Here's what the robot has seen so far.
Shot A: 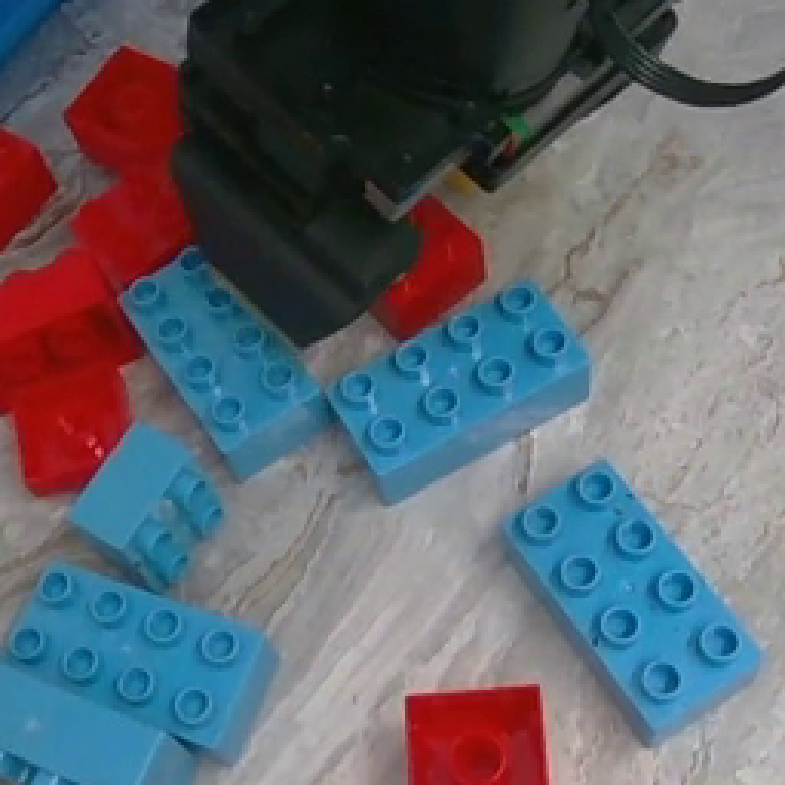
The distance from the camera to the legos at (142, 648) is 0.300 m.
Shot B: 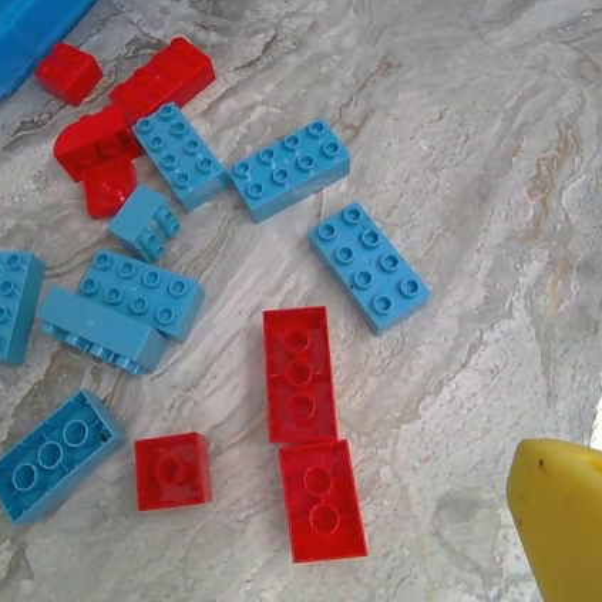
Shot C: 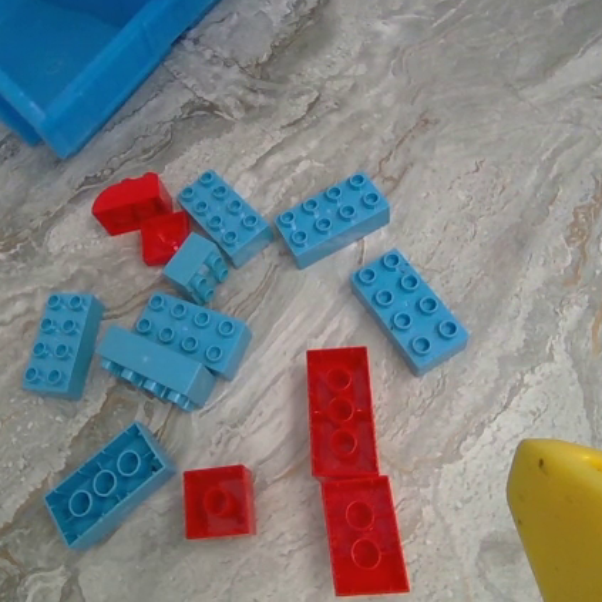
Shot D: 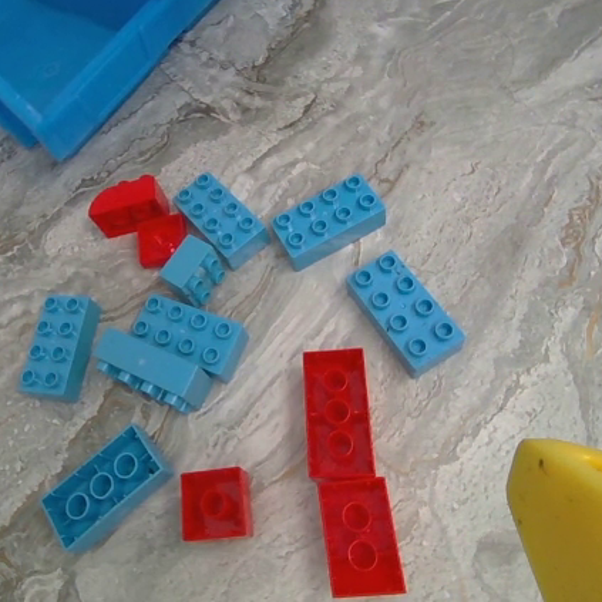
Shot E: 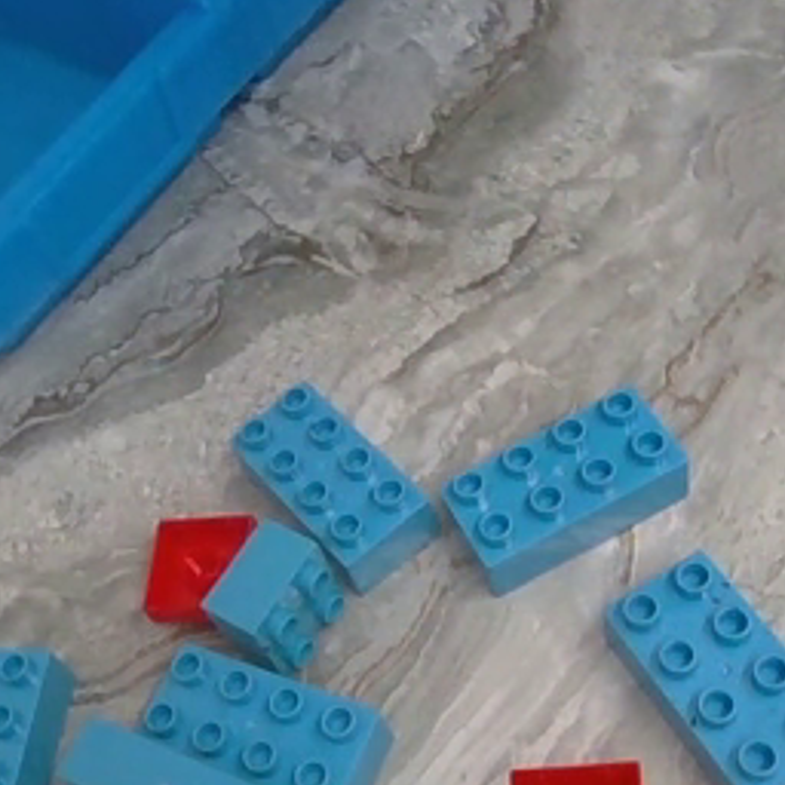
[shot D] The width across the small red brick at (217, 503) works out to 0.034 m.
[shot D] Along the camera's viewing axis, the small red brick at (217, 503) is 0.275 m out.
